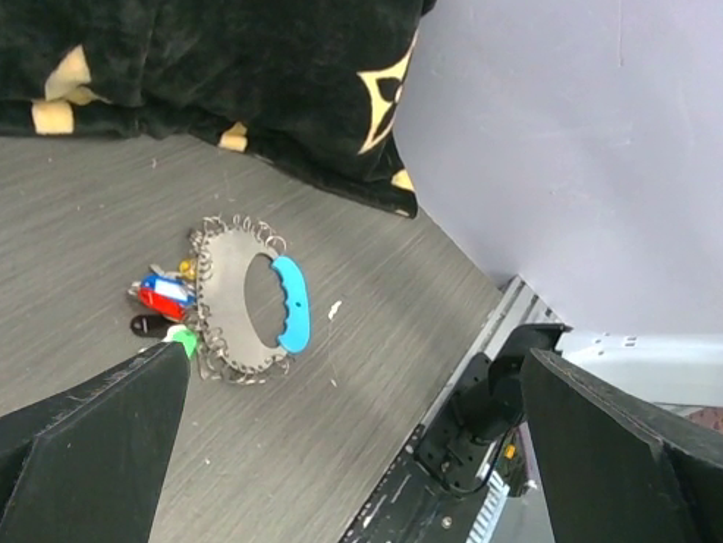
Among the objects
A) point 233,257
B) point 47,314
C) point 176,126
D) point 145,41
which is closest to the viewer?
point 47,314

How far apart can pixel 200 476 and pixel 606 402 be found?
0.416m

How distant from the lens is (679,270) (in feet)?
2.578

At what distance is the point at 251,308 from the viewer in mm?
577

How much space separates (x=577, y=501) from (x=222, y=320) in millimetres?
471

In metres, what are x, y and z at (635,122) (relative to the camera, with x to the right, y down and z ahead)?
(0.347, -0.188, 0.728)

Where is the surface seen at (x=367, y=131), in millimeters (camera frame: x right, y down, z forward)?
(7, -171, 709)

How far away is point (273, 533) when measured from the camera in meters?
0.461

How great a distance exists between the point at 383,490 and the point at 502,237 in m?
0.478

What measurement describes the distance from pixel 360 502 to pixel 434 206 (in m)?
0.519

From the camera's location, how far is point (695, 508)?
72 mm

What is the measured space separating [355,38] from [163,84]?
8.30 inches

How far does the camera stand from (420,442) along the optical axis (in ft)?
1.967

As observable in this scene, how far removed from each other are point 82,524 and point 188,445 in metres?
0.395

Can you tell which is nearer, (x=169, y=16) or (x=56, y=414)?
(x=56, y=414)

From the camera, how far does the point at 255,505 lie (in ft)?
1.526

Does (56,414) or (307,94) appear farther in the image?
(307,94)

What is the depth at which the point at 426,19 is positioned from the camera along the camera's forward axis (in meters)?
0.796

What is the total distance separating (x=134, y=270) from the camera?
525 millimetres

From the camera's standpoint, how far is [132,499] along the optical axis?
0.113 meters

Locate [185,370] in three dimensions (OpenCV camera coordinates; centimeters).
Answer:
(-4.6, 2.6, 15.0)

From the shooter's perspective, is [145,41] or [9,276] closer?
[9,276]

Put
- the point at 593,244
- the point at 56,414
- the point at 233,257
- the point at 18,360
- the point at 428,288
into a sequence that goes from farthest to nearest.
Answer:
the point at 593,244, the point at 428,288, the point at 233,257, the point at 18,360, the point at 56,414
